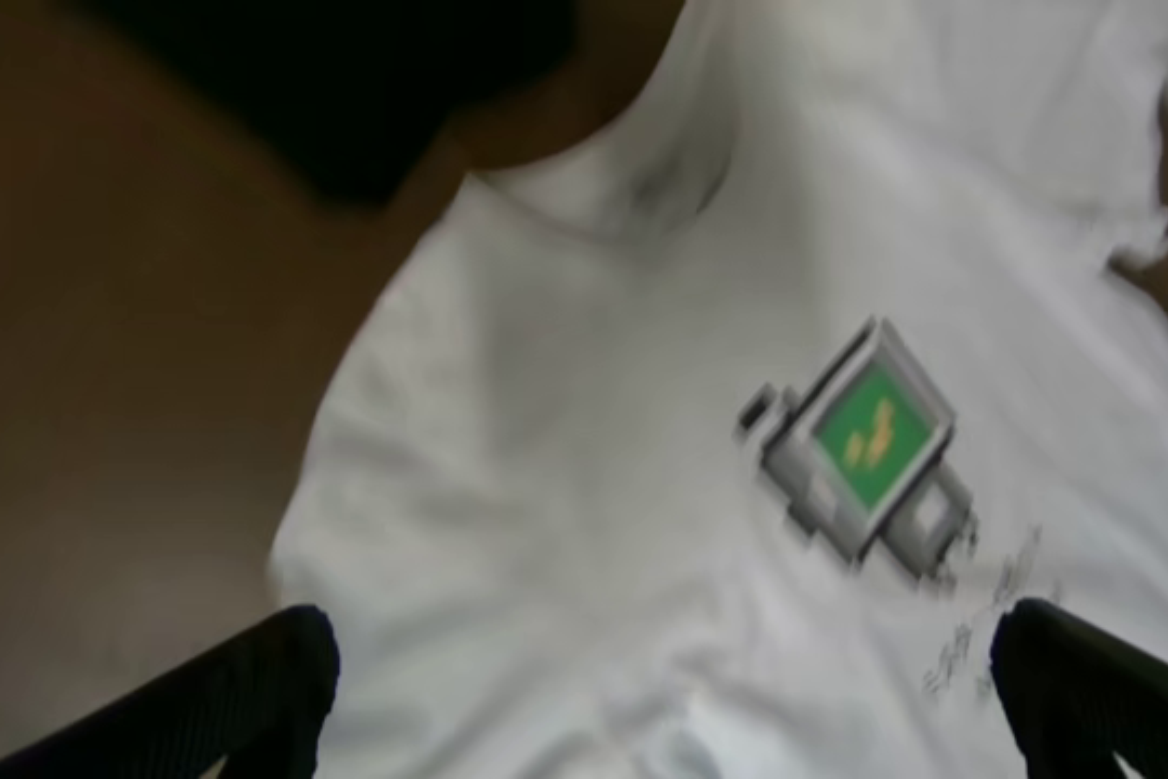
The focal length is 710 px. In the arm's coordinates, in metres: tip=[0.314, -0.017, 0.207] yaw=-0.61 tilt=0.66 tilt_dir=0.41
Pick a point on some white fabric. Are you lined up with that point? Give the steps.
White fabric: pixel (598, 628)
Going straight down, the gripper lands at: (470, 514)
Error right in the picture ≈ 0.057 m
Error up in the picture ≈ -0.052 m
Picture right, in the arm's axes = (cos(yaw), sin(yaw)) = (cos(-0.61), sin(-0.61)) = (0.820, -0.573)
Picture up, in the arm's axes = (-sin(yaw), cos(yaw)) = (0.573, 0.820)
Move = error right · picture right + error up · picture up = 0.057 · (0.820, -0.573) + (-0.052) · (0.573, 0.820) = (0.017, -0.075) m
New position = tip + move = (0.314, -0.017) + (0.017, -0.075) = (0.331, -0.092) m
Length of the move = √(0.017² + (-0.075)²) = 0.077 m
Lined up (within 0.02 m)? 0.077 ≥ 0.02, so no
